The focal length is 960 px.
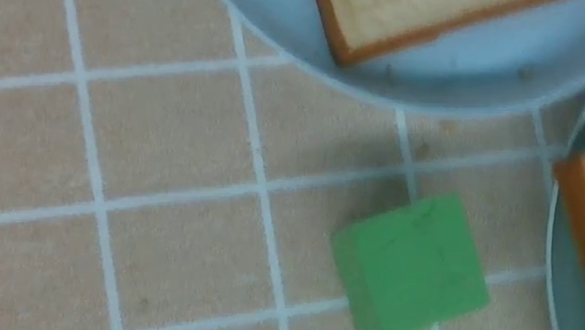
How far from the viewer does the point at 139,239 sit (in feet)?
0.980

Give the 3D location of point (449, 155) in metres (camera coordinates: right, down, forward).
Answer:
(0.052, -0.003, 0.319)

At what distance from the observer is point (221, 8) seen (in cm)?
31.9

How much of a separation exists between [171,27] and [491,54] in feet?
0.345

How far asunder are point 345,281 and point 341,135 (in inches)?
1.92

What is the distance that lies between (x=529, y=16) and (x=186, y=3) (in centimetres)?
11.5

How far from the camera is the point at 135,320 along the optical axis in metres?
0.293

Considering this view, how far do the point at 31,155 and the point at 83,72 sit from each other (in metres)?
0.030

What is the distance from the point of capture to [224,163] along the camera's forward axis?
12.10 inches

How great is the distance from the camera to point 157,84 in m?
0.310

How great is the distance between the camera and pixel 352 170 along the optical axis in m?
0.313

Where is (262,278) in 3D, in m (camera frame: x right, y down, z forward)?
(-0.009, 0.035, 0.301)

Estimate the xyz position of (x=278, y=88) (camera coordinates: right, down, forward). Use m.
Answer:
(-0.004, -0.024, 0.315)

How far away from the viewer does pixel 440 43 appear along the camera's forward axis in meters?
0.325

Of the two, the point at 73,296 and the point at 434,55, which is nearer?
the point at 73,296

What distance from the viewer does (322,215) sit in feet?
1.011

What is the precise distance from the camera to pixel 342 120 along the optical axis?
31.6 cm

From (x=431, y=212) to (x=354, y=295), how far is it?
0.115ft

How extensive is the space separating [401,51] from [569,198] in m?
0.074
